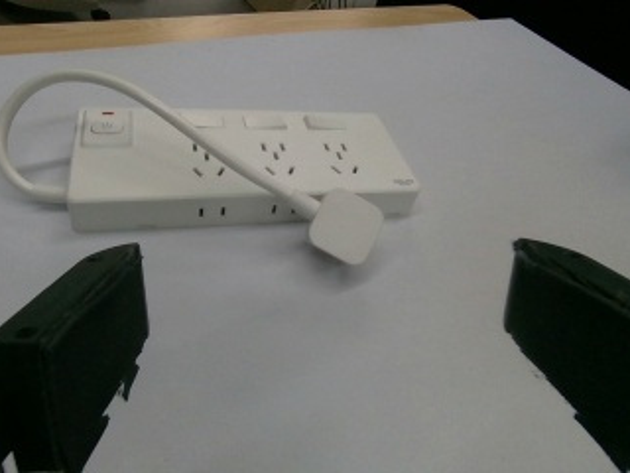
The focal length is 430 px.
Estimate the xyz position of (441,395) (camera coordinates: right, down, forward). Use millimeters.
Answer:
(63, 80, 219)

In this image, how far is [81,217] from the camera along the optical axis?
0.737ft

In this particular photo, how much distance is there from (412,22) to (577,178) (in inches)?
13.33

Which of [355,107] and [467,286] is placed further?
[355,107]

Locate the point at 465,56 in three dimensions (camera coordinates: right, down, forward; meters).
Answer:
(0.175, -0.211, 0.513)

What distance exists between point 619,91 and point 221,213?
53.1 centimetres

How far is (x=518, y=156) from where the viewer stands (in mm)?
389

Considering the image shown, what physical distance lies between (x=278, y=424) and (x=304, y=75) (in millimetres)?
314

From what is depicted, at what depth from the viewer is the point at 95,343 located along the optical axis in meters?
0.070

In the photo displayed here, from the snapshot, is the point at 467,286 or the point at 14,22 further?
the point at 14,22

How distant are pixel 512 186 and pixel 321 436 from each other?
26.1cm

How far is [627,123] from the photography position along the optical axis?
484 mm

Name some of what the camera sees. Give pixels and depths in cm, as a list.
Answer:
- plug [345,227]: 23.5 cm

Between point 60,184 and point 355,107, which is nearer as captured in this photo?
point 60,184

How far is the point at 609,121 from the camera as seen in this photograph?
1.565 ft

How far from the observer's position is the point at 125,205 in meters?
0.227

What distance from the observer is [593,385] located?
0.077 m

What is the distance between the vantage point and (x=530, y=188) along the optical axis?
14.19 inches
